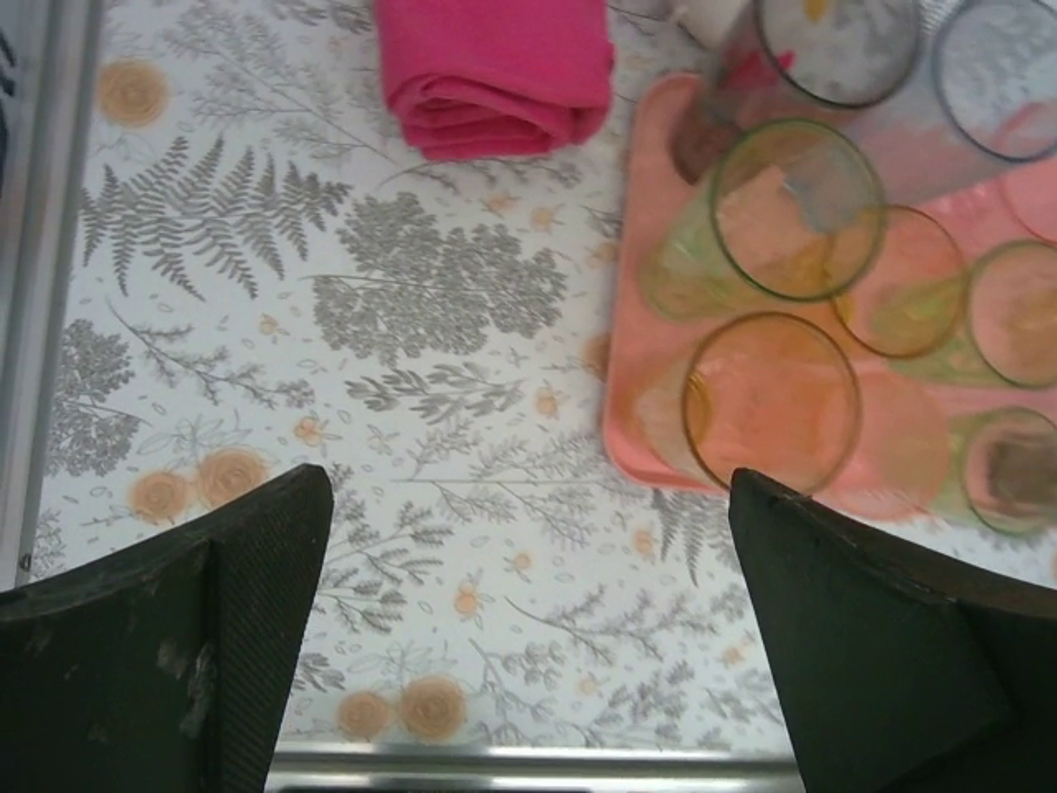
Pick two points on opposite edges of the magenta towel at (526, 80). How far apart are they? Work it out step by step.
Actual size ≈ 12.6 cm
Opposite edges: (383, 80), (608, 80)
Apparent size = 608 − 383 = 225 px
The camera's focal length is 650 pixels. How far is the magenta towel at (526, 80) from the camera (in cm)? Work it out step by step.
Distance = focal length × actual size / apparent size = 650 × 12.6 / 225 = 36.4 cm
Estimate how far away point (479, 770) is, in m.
0.393
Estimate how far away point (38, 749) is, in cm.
6.4
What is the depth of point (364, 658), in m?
0.386
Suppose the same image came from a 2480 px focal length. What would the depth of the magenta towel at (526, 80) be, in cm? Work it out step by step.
Distance = focal length × actual size / apparent size = 2480 × 12.6 / 225 = 138.9 cm
